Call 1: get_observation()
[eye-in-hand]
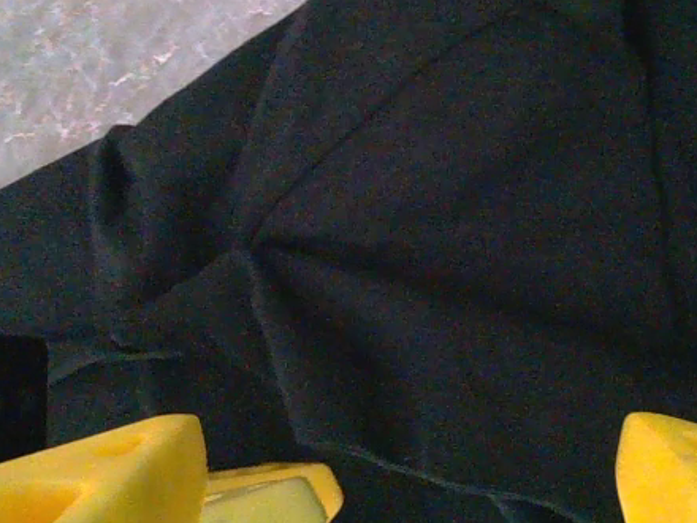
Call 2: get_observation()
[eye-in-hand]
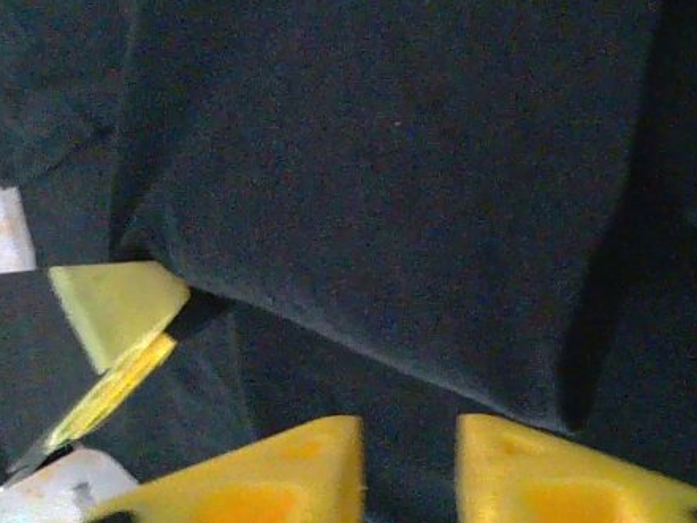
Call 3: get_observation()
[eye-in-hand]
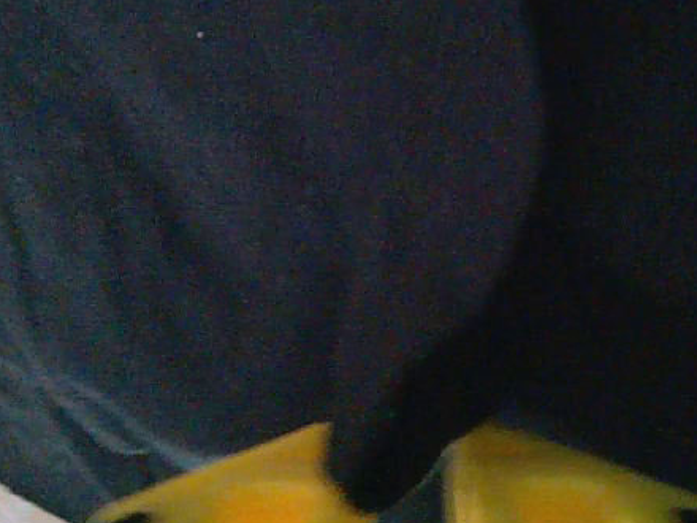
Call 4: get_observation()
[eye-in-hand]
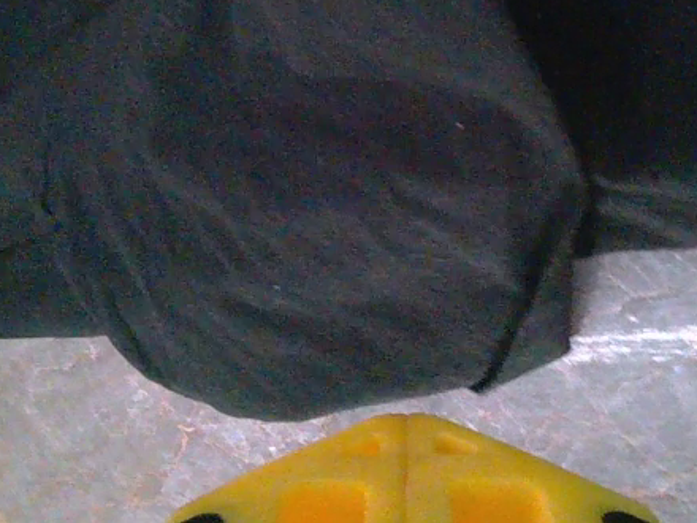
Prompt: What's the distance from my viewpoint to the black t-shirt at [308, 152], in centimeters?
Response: 15.9 cm

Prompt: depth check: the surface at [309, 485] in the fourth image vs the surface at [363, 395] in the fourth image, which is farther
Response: the surface at [363, 395] in the fourth image

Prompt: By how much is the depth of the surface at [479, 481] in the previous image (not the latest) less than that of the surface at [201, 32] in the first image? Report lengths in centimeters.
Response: 16.5 cm

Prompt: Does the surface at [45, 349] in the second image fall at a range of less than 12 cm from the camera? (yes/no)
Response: no

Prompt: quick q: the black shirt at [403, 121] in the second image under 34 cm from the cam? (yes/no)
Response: yes

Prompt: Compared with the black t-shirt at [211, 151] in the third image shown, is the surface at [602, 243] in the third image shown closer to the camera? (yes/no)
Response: yes

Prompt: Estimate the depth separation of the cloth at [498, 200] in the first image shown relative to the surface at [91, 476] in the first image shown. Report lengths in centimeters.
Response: 8.4 cm

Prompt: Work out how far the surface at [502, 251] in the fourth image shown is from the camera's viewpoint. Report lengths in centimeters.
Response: 14.3 cm

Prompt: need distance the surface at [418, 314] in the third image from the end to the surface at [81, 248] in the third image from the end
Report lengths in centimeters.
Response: 37.4 cm

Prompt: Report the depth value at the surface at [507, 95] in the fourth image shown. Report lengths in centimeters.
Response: 12.6 cm

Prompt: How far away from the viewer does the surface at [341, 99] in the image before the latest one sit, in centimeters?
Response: 10.7 cm

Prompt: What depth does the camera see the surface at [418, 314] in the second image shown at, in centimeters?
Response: 15.1 cm

